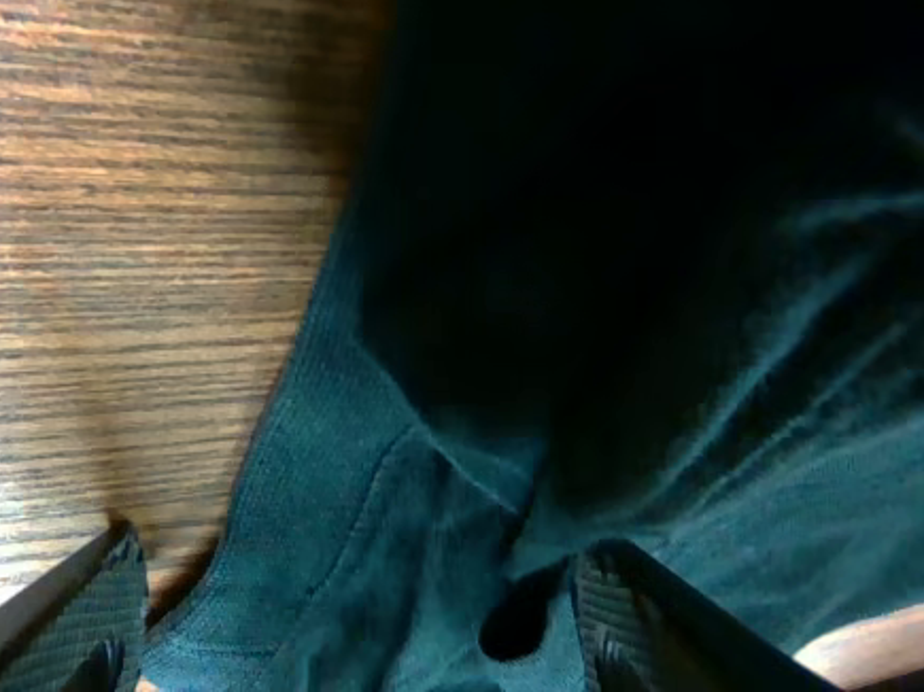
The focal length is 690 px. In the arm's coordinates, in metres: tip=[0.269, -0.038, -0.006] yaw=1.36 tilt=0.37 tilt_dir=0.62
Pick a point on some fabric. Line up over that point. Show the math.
Fabric: at (672, 327)
Spot straight below the gripper: (350, 528)
Error right in the picture: about 0.039 m
Error up in the picture: about 0.032 m
Picture right, in the arm's axes = (cos(yaw), sin(yaw)) = (cos(1.36), sin(1.36)) = (0.209, 0.978)
Picture up, in the arm's axes = (-sin(yaw), cos(yaw)) = (-0.978, 0.209)
Move = error right * picture right + error up * picture up = 0.039 * (0.209, 0.978) + 0.032 * (-0.978, 0.209) = (-0.023, 0.045) m
New position = tip + move = (0.269, -0.038) + (-0.023, 0.045) = (0.246, 0.007) m
Distance to move = sqrt((-0.023)^2 + 0.045^2) = 0.051 m
Lined up to begin with (within 0.02 m)? 0.051 >= 0.02, so no
